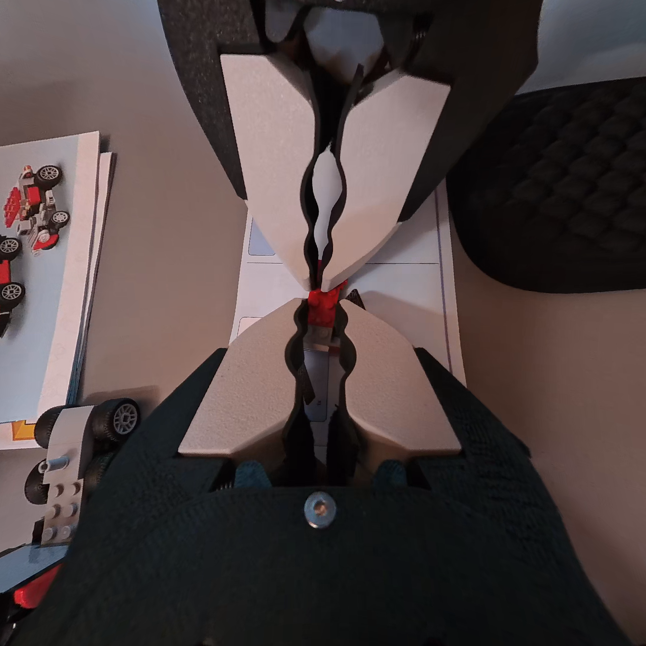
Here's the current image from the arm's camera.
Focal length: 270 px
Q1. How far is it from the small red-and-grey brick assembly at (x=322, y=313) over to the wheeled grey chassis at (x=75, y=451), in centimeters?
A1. About 13.1 cm.

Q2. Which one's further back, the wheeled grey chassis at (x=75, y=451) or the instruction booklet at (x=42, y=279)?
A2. The instruction booklet.

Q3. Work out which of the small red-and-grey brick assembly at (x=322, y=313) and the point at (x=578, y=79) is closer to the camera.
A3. The small red-and-grey brick assembly at (x=322, y=313).

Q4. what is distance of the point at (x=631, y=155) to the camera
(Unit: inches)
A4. About 5.7 in.

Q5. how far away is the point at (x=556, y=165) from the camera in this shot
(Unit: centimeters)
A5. About 14.7 cm.

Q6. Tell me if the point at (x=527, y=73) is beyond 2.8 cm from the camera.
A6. Yes.

